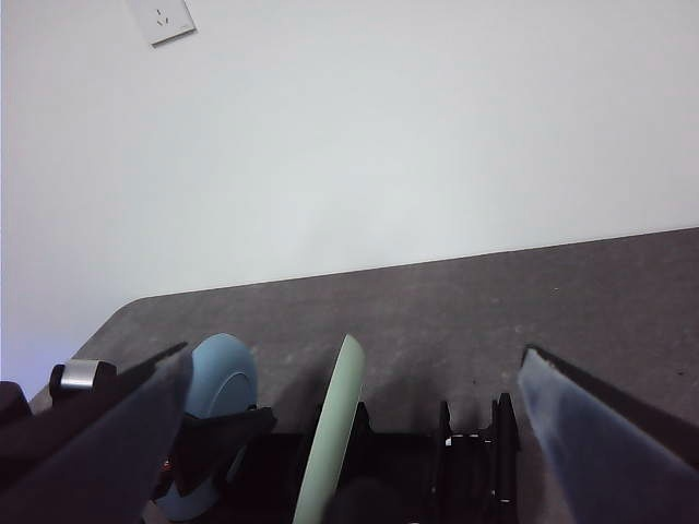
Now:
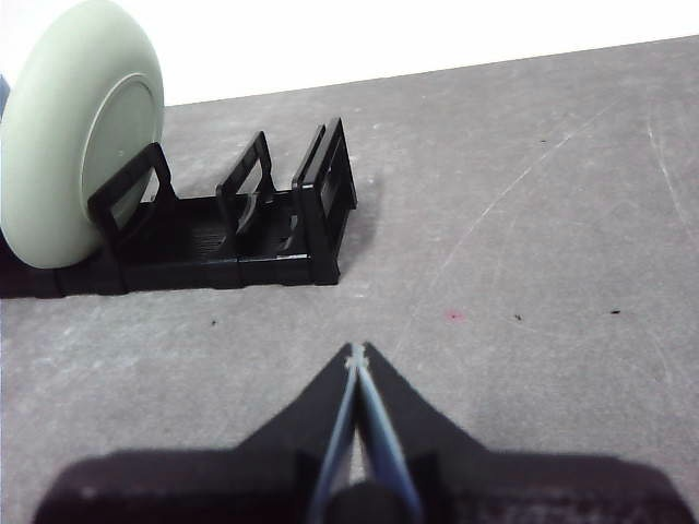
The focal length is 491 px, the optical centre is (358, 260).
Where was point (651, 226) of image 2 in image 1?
out of view
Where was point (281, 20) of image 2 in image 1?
[419, 213]
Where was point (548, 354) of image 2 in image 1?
out of view
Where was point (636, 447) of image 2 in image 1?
out of view
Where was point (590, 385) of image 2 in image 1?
out of view
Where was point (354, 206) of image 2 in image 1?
[520, 449]
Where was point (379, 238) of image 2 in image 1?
[549, 495]
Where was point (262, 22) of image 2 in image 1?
[404, 215]
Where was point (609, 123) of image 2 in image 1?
out of view
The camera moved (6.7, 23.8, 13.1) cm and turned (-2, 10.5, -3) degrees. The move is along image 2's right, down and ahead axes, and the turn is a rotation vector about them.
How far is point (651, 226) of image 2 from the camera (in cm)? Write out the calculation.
Same point in image 1: out of view, so can't triangulate
Estimated depth ≈ 34.2 cm
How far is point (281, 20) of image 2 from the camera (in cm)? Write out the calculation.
Same point in image 1: (419, 213)
Lens distortion: small
With the camera's turn undone = (419, 213) rotated by (2, -10.5, 3) degrees = (332, 197)
Shift in y = 197 - 20 = 177 px
Pixels from centre = 197 - 260 = -63 px
Depth = (focal length · move down - pixels from centre · move ahead) / shift = (491 · 23.8 - (-63) · 13.1) / 177 = (11685.8 - (-825.3)) / 177 = 12511.1 / 177 = 70.7 cm
